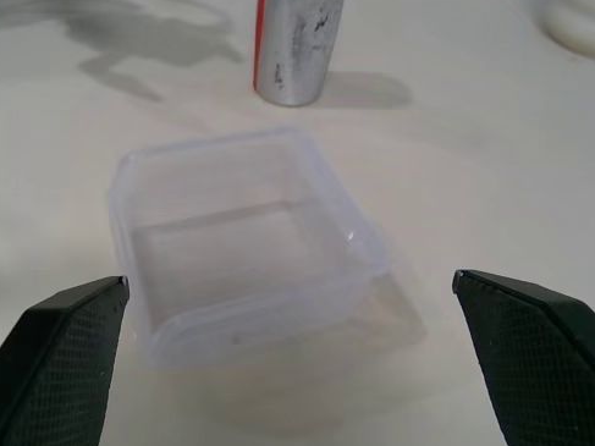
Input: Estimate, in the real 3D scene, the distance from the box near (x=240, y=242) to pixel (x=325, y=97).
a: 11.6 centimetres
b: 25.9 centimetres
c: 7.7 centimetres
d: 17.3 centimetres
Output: d
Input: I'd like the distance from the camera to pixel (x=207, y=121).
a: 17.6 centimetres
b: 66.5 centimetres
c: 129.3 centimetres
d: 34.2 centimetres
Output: d
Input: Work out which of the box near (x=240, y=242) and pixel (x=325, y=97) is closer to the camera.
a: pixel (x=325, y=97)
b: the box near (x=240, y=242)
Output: b
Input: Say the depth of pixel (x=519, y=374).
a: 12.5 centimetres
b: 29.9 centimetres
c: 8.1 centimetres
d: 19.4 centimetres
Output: c
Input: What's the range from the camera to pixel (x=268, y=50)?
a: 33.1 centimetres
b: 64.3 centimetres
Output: a
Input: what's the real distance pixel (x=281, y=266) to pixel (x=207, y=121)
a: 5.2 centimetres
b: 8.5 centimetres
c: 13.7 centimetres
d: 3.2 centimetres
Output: c
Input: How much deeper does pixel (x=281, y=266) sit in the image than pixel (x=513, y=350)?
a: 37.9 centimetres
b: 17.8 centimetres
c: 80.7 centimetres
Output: b
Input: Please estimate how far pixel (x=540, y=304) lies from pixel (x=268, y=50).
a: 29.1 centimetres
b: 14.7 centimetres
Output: a
